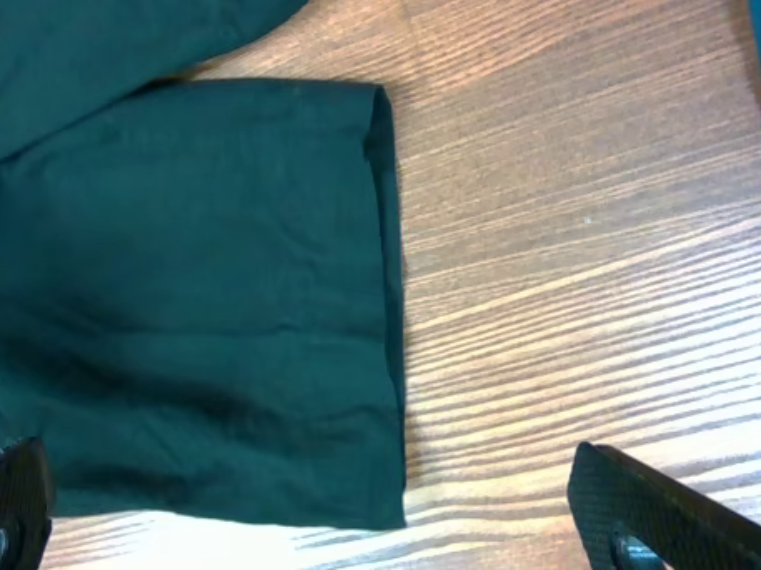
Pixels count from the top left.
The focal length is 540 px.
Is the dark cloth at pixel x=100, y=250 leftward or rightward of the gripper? Left.
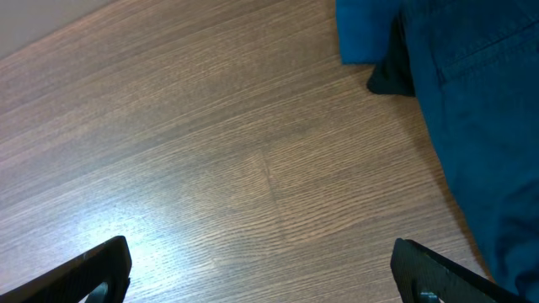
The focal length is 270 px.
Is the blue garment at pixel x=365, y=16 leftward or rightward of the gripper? Right.
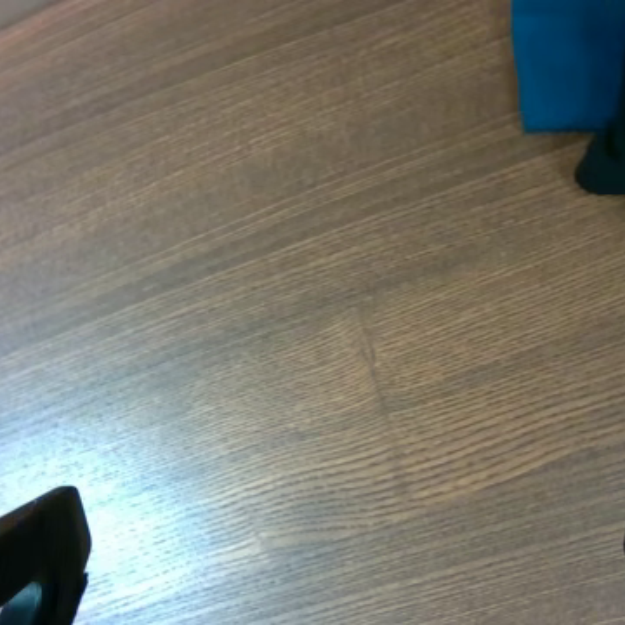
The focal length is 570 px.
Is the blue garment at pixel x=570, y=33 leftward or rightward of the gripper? Right.
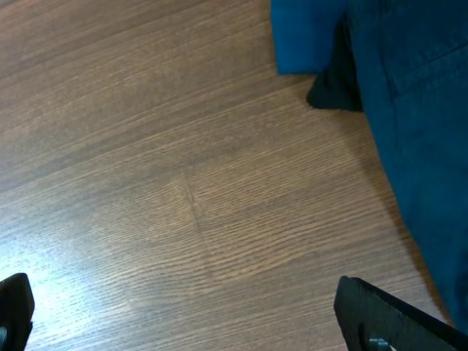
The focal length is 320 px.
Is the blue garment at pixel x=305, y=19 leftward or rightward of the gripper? Right.
